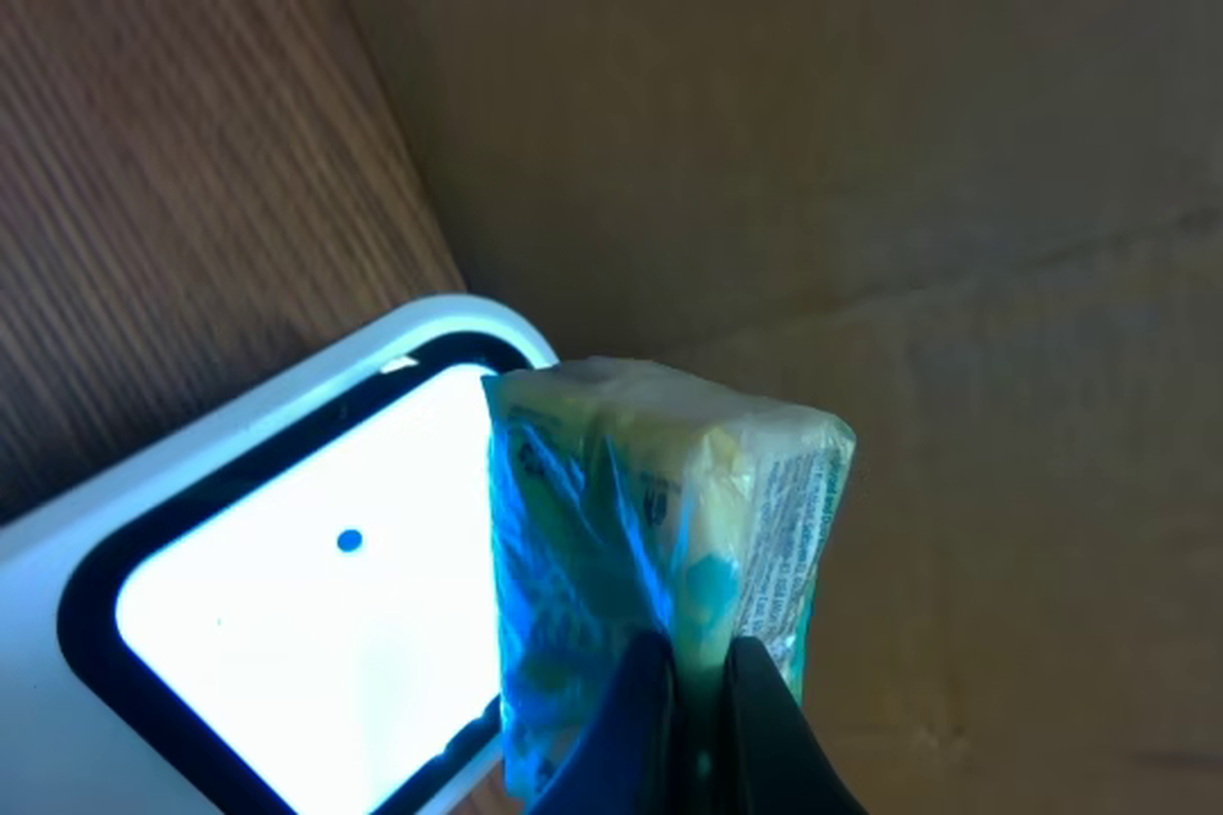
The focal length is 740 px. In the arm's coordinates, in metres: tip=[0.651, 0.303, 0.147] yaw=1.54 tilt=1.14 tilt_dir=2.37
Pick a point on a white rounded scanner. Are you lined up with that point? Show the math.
White rounded scanner: at (252, 612)
Where the gripper would land, going straight down: (384, 658)
Error right in the picture ≈ -0.023 m
Error up in the picture ≈ 0.007 m
Picture right, in the arm's axes = (cos(yaw), sin(yaw)) = (cos(1.54), sin(1.54)) = (0.031, 1.000)
Picture up, in the arm's axes = (-sin(yaw), cos(yaw)) = (-1.000, 0.031)
Move = error right × picture right + error up × picture up = -0.023 × (0.031, 1.000) + 0.007 × (-1.000, 0.031) = (-0.008, -0.023) m
New position = tip + move = (0.651, 0.303) + (-0.008, -0.023) = (0.643, 0.280) m
Length of the move = √((-0.008)² + (-0.023)²) = 0.024 m
Lined up (within 0.02 m)? 0.024 ≥ 0.02, so no
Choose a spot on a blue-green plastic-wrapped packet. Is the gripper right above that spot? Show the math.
Blue-green plastic-wrapped packet: at (660, 533)
Where the gripper would land, going straight down: (384, 658)
Error right in the picture ≈ -0.015 m (as if seen from straight overhead; perspective puts the point's pixel right of the landing spot)
Error up in the picture ≈ 0.016 m
Picture right, in the arm's axes = (cos(yaw), sin(yaw)) = (cos(1.54), sin(1.54)) = (0.031, 1.000)
Picture up, in the arm's axes = (-sin(yaw), cos(yaw)) = (-1.000, 0.031)
Move = error right × picture right + error up × picture up = -0.015 × (0.031, 1.000) + 0.016 × (-1.000, 0.031) = (-0.016, -0.015) m
New position = tip + move = (0.651, 0.303) + (-0.016, -0.015) = (0.635, 0.288) m
Length of the move = √((-0.016)² + (-0.015)²) = 0.022 m
Lined up (within 0.02 m)? 0.022 ≥ 0.02, so no
